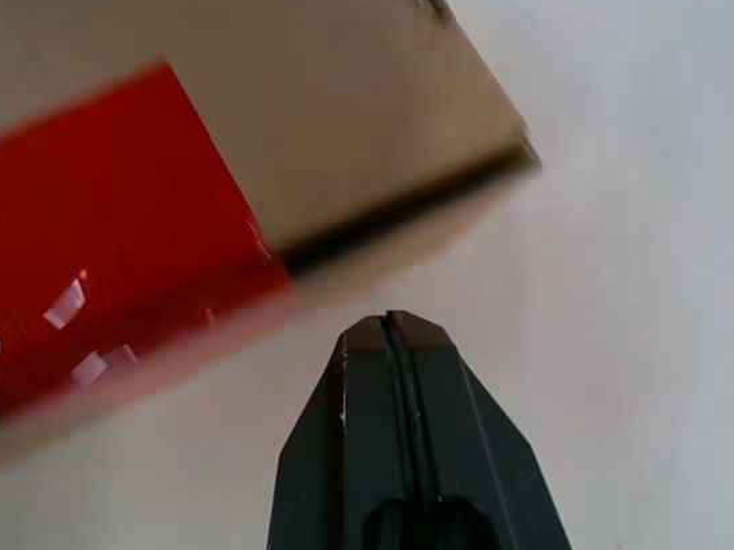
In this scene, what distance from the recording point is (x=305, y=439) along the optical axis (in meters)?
0.064

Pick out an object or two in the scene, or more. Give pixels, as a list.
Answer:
- red tape (89, 220)

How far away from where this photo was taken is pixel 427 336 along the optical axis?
0.079 metres

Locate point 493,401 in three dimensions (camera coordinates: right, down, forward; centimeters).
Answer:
(1.7, 1.7, 7.0)

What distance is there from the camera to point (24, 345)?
75mm

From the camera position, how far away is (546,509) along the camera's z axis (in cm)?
5.8

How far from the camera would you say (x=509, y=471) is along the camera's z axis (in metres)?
0.061

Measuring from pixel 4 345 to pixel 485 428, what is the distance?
69 mm

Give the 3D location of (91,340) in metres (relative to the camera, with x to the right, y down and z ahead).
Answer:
(-0.041, 0.010, 0.077)

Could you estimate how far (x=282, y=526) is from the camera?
0.056 meters

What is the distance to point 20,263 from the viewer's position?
0.256 feet

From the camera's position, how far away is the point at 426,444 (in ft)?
0.201
